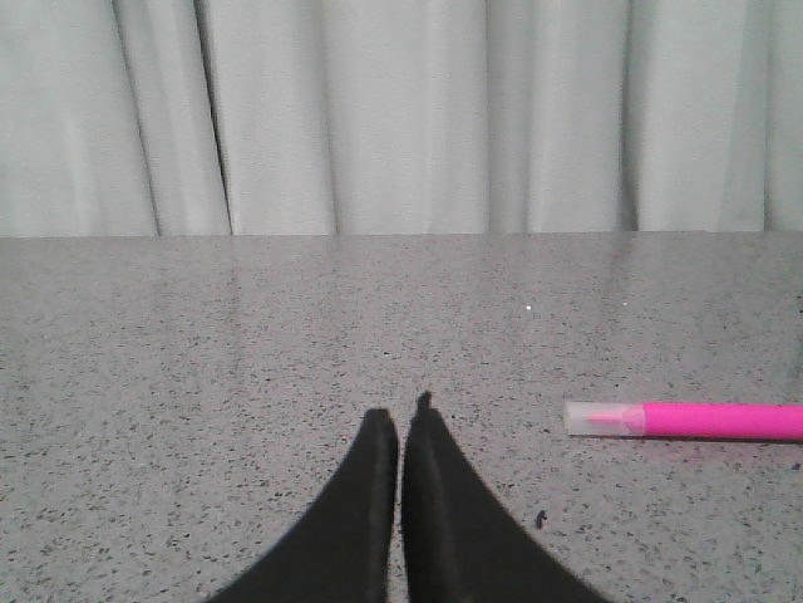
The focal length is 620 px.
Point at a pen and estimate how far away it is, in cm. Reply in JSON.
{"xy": [681, 420], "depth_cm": 29.0}
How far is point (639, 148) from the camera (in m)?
0.63
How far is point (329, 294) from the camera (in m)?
0.48
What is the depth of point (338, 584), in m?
0.06
